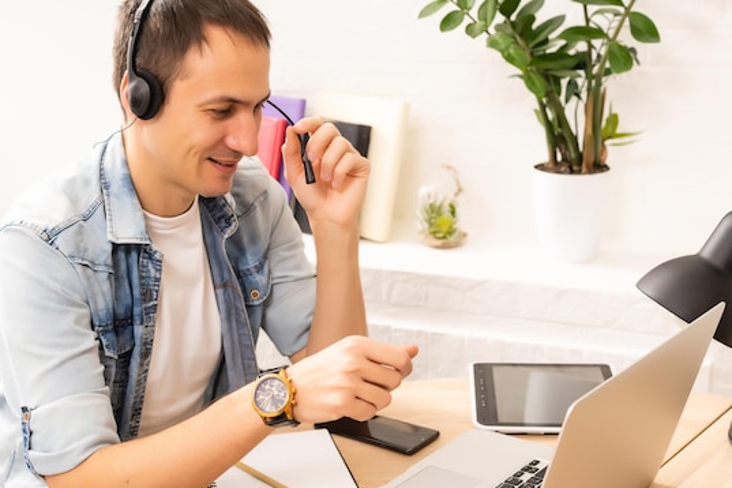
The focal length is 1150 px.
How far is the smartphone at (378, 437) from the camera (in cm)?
161.0
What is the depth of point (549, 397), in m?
1.72
